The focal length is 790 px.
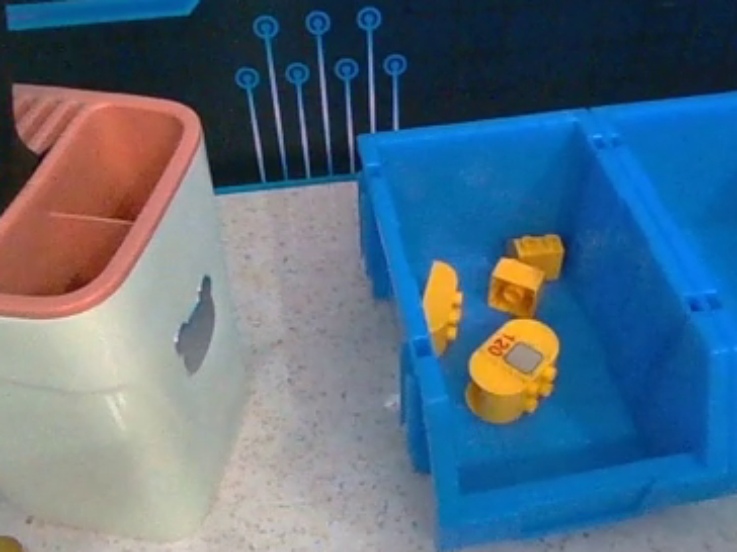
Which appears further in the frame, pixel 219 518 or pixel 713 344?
pixel 219 518

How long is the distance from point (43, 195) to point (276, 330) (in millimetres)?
225

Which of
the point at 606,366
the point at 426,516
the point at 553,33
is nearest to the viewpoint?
the point at 426,516

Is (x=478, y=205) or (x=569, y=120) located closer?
(x=569, y=120)

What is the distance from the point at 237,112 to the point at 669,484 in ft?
1.339

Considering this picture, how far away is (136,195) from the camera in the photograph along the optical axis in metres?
0.395

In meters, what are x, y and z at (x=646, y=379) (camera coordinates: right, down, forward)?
(0.161, 0.060, 0.446)

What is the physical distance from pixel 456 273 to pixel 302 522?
0.208 meters

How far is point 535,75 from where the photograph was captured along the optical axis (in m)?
0.621

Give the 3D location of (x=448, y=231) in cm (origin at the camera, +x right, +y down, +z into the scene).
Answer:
(5.6, -3.1, 54.6)

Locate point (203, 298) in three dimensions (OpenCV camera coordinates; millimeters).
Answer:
(-79, 11, 386)

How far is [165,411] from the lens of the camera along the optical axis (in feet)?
1.178

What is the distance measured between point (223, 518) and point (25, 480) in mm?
106

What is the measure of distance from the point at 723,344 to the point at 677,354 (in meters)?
0.035

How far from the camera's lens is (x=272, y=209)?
24.43 inches

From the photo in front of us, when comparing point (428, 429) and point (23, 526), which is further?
point (23, 526)

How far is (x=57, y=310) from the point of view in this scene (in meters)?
0.284

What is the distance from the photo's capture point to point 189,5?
54.6 cm

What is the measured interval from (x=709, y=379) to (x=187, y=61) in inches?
16.24

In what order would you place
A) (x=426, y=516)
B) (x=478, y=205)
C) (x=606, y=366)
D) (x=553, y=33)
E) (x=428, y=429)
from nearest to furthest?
(x=428, y=429) → (x=426, y=516) → (x=606, y=366) → (x=478, y=205) → (x=553, y=33)

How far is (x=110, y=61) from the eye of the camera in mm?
569

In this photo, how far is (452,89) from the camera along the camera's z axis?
620mm

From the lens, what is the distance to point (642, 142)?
518 millimetres
